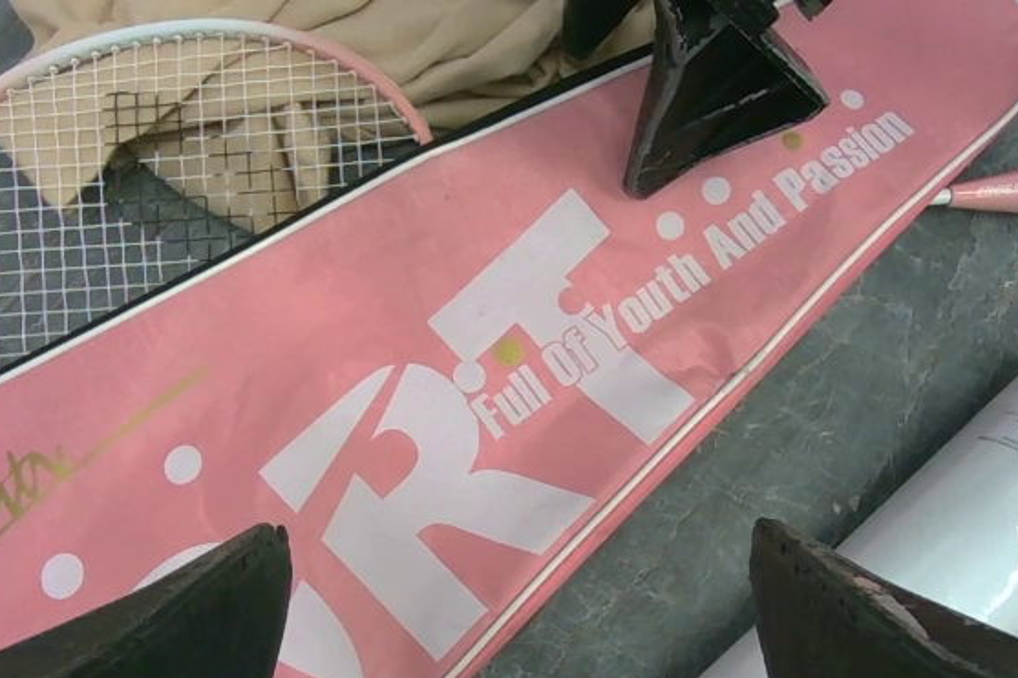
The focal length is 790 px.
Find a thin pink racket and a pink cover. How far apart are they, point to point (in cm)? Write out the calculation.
Thin pink racket: at (125, 159), depth ≈ 34.3 cm
Pink cover: at (432, 382), depth ≈ 31.8 cm
Difference in the image plane ≈ 17.0 cm
Depth difference = 34.3 - 31.8 = 2.5 cm
Straight-line distance = sqrt(difference in the image plane^2 + depth difference^2) = sqrt(17.0^2 + 2.5^2) = 17.2 cm
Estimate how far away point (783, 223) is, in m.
0.325
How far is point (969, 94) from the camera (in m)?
0.338
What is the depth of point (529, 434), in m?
0.319
